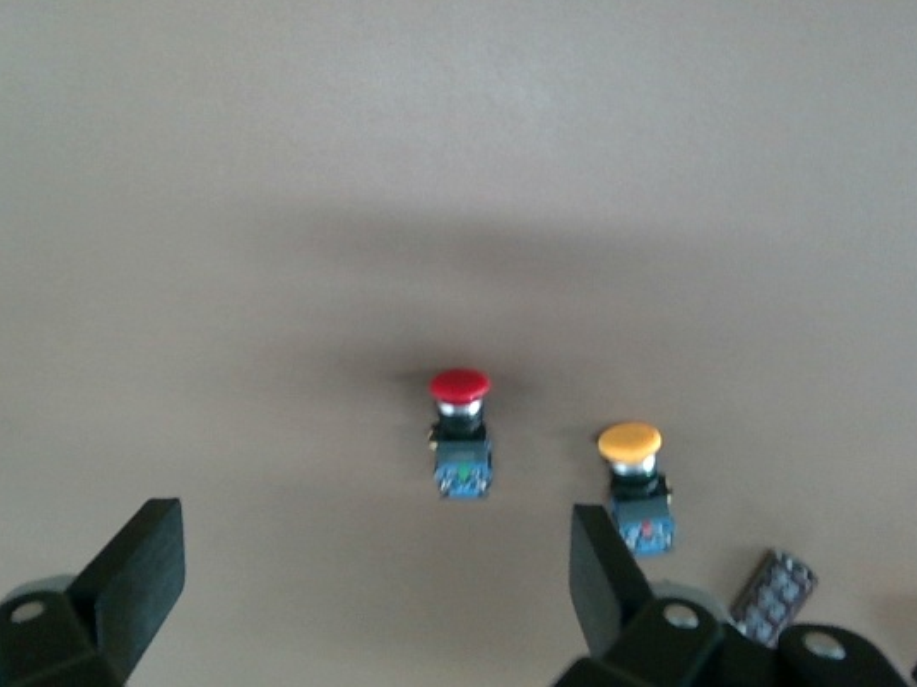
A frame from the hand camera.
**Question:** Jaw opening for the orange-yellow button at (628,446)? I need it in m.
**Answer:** 0.039 metres

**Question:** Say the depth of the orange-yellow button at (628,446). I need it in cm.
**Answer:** 41.3 centimetres

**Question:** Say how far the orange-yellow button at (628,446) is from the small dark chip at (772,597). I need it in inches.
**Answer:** 5.7 inches

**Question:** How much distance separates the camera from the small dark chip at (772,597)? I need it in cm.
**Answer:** 42.8 centimetres

